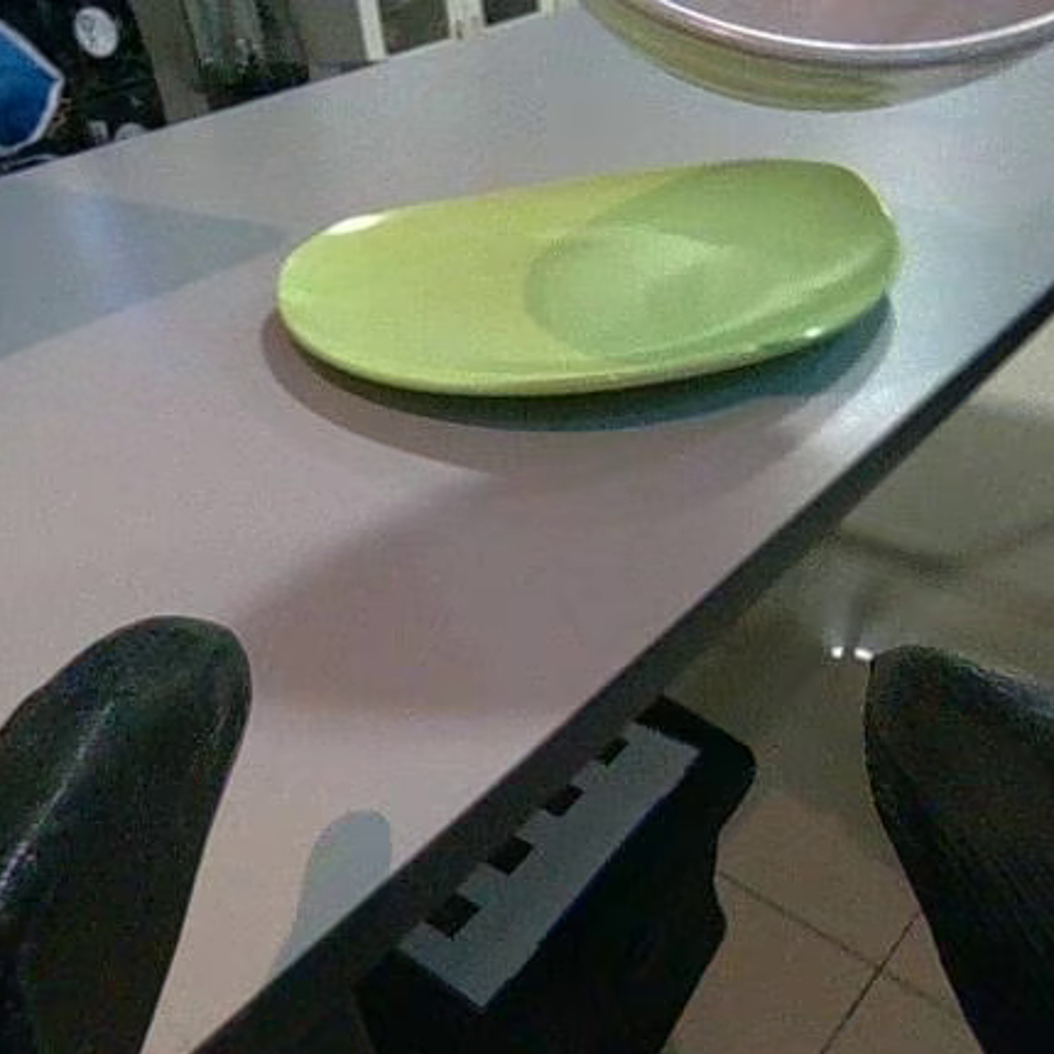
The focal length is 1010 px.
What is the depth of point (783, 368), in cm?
29.6
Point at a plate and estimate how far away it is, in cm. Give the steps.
Position in the image: (628, 280)
Edge pixels: (288, 325), (898, 243)
Size in pixels = sqrt((898 - 288)**2 + (325 - 243)**2) = 615 px
True size ~ 20.7 cm
Depth = focal length * true size / size in pixels = 1010 * 20.7 / 615 = 34.0 cm
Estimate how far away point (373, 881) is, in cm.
16.8
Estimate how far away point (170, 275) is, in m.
0.43
